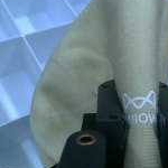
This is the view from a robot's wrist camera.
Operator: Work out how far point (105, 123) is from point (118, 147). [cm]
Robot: 0.8 centimetres
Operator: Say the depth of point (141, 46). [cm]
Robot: 8.4 centimetres
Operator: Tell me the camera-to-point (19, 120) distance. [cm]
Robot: 18.4 centimetres
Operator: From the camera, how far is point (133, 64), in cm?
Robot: 8.4 centimetres
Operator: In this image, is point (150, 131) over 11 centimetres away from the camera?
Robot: Nope
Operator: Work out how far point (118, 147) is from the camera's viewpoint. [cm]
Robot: 7.5 centimetres
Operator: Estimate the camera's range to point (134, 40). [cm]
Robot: 8.5 centimetres
